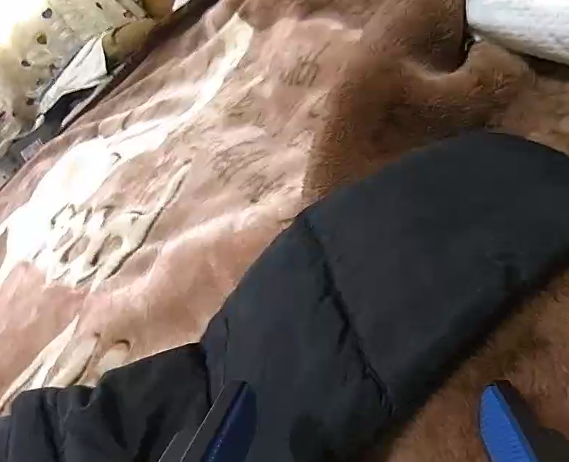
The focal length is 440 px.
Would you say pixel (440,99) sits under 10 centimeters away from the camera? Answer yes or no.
no
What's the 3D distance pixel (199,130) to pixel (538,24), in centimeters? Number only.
37
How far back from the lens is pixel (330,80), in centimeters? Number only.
37
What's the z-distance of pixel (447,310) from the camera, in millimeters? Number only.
118
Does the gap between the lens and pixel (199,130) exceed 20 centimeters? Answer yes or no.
yes
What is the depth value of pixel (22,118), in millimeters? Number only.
1407
